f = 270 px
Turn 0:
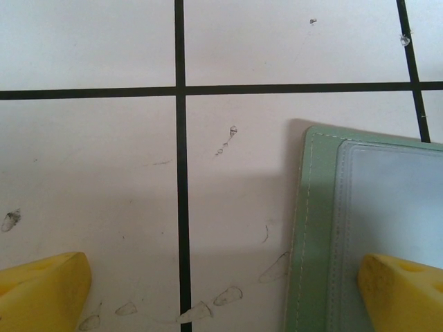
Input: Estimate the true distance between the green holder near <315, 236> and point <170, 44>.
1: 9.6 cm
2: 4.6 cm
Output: 1
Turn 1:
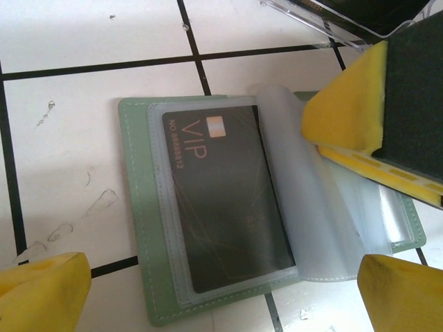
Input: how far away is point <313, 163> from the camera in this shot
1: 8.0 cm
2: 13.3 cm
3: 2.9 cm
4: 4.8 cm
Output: 2
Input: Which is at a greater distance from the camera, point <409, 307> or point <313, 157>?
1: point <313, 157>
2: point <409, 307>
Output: 1
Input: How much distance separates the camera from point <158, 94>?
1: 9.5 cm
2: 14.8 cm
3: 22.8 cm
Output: 2
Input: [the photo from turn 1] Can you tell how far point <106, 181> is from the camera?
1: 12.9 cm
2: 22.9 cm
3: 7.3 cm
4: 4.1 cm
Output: 1
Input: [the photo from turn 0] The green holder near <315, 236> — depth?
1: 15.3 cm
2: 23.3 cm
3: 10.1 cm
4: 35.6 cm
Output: 3
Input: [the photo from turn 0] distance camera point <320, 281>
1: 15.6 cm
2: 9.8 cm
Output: 2
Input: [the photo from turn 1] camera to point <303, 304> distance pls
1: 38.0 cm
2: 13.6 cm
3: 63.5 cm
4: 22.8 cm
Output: 2
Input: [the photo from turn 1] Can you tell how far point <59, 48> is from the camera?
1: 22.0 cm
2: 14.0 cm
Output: 2
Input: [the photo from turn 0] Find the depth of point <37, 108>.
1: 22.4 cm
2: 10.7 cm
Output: 2
